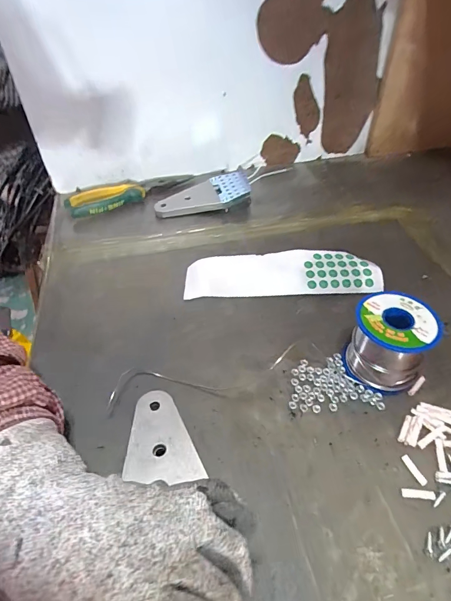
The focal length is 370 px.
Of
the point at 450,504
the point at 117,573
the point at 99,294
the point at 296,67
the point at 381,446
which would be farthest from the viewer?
the point at 296,67

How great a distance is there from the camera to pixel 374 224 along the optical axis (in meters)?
0.51

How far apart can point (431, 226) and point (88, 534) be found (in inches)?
20.38

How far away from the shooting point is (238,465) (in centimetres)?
28.5

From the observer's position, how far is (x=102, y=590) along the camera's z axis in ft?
0.49

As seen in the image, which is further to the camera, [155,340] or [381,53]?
[381,53]

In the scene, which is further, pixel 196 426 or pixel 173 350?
pixel 173 350

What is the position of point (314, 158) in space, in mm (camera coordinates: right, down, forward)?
(156, -251, 658)

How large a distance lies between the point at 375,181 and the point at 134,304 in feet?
1.39

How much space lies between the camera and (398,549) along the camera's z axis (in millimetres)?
245

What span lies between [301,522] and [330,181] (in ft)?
1.64

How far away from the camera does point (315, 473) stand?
282mm

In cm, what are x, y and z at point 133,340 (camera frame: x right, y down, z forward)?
(-9.2, 4.0, 37.4)

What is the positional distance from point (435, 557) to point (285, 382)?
15.6cm

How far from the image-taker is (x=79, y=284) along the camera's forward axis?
0.44 metres

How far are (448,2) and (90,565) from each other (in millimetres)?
721

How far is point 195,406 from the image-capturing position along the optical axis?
0.32 meters

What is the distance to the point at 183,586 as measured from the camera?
0.524ft

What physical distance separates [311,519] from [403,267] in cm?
30.9

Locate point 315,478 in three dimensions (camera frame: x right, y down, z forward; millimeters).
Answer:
(67, 134, 280)

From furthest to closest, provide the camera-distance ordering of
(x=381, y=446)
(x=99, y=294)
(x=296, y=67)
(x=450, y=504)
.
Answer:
(x=296, y=67) → (x=99, y=294) → (x=381, y=446) → (x=450, y=504)

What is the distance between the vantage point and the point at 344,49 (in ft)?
1.76

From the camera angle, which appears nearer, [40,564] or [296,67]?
[40,564]
